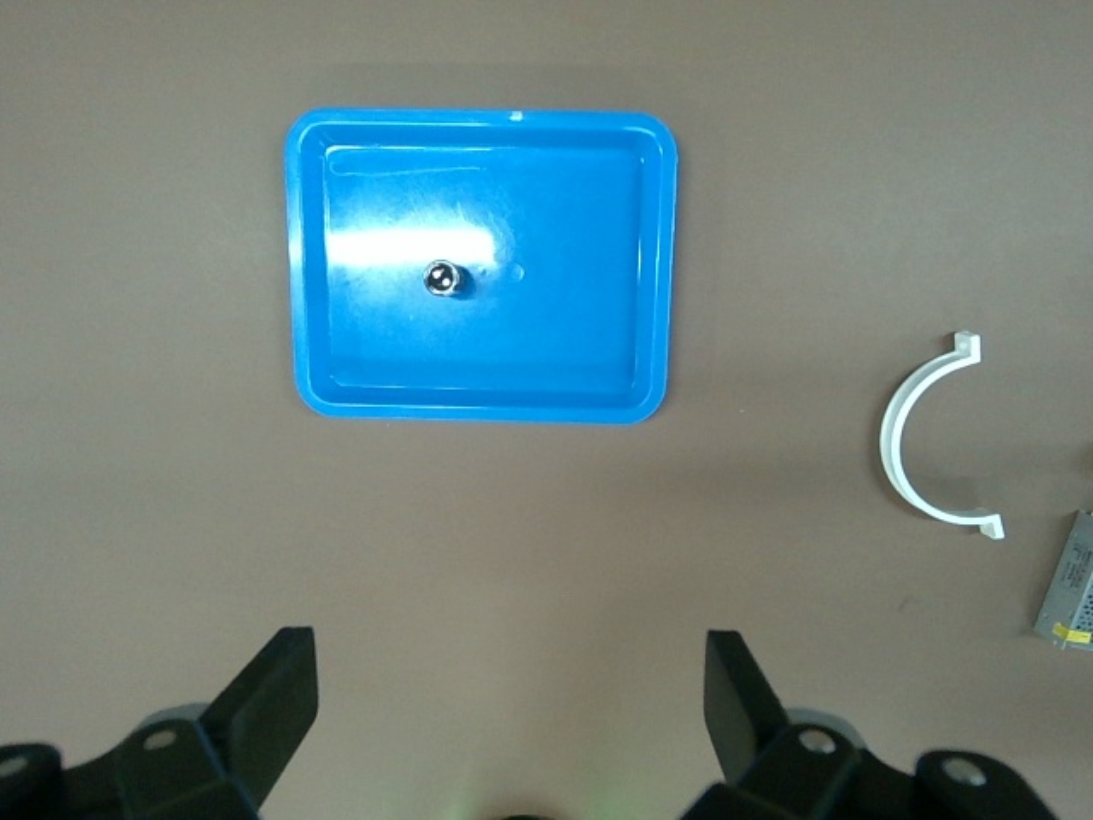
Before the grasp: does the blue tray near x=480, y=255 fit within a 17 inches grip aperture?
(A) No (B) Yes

B

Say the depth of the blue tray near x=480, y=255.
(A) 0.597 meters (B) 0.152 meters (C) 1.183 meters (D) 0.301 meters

A

